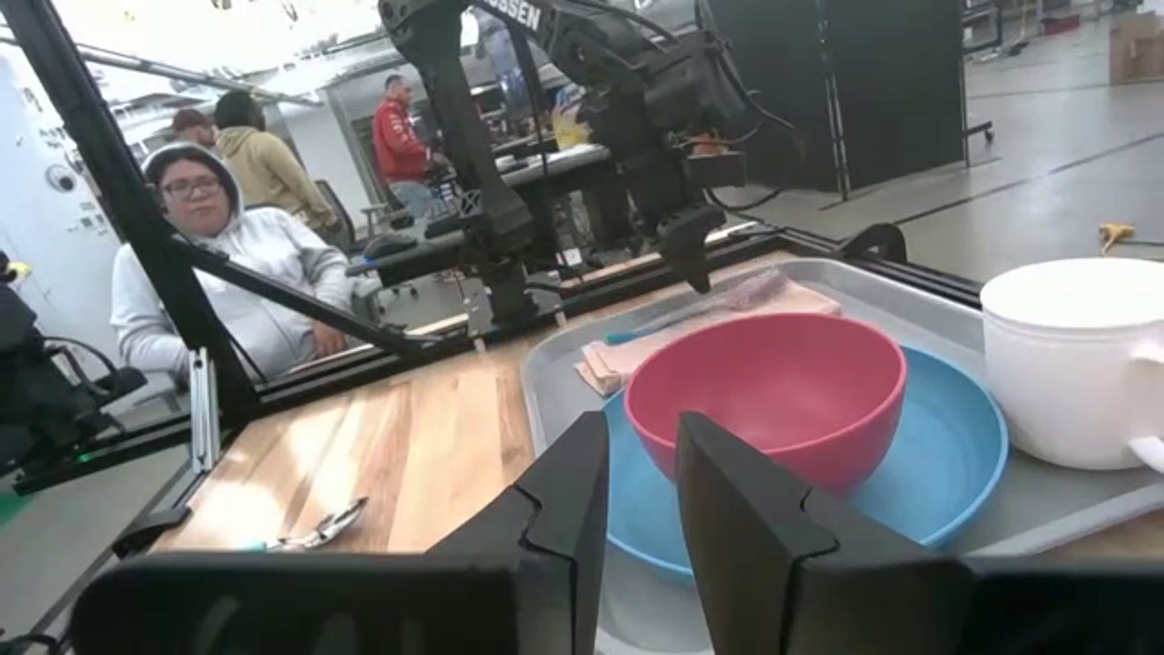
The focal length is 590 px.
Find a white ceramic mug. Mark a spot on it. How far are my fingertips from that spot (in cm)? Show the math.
Where the fingertips would meet: at (640, 430), depth ≈ 10.9 cm
White ceramic mug: at (1073, 310), depth ≈ 28.7 cm
Forward = object depth - fingertip depth = 28.7 - 10.9 = 17.8 cm
Right of the fingertips ≈ 23.2 cm
Down from the fingertips ≈ -2.8 cm
Total distance = sqrt(forward^2 + right^2 + down^2) = sqrt(17.8^2 + 23.2^2 + (-2.8)^2) = 29.4 cm
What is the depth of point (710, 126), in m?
0.504
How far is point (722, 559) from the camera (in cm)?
7.9
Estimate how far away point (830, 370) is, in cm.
36.2
